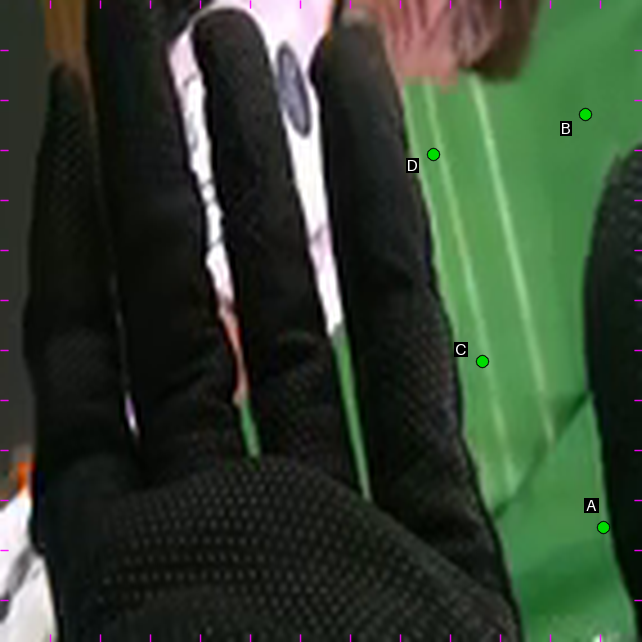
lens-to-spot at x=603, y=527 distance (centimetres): 155
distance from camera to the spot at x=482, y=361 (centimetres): 150
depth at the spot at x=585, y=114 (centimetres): 147
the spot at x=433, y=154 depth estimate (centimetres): 149
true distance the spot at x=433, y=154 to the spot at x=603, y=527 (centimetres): 76
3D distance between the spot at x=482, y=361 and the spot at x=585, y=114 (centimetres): 48
